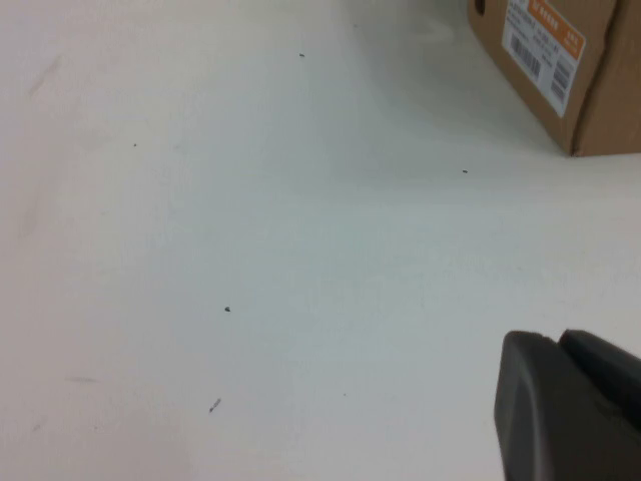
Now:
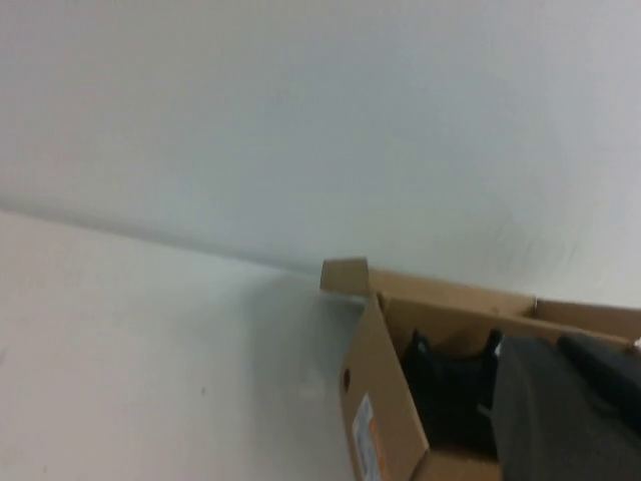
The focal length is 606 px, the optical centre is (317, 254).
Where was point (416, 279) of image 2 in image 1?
out of view
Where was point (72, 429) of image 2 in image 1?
[156, 103]
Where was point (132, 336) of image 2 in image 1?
[202, 24]
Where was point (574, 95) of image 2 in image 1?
out of view
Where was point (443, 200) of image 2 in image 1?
out of view
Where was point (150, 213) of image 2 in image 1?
out of view
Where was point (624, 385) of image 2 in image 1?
on the gripper
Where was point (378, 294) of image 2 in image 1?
out of view
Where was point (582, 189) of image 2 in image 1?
out of view
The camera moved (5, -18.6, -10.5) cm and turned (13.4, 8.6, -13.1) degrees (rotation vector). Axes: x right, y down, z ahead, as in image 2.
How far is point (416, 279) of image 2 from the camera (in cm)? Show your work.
Match in image 1: out of view, so can't triangulate
Estimated depth ≈ 85.9 cm
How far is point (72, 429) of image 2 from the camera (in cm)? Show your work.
Match in image 1: (156, 103)
Lens distortion: small
Corrected for the turn = (156, 103) rotated by (-13.4, -8.6, 13.1) degrees = (86, 200)
Disparity in y = 200 - 429 = -229 px
Pixels from centre = 200 - 254 = -54 px
Depth = (focal length × move down - pixels from centre × move ahead) / disparity = (606 × (-18.6) - (-54) × (-10.5)) / (-229) = (-11271.6 - 567) / (-229) = -11838.6 / (-229) = 51.7 cm
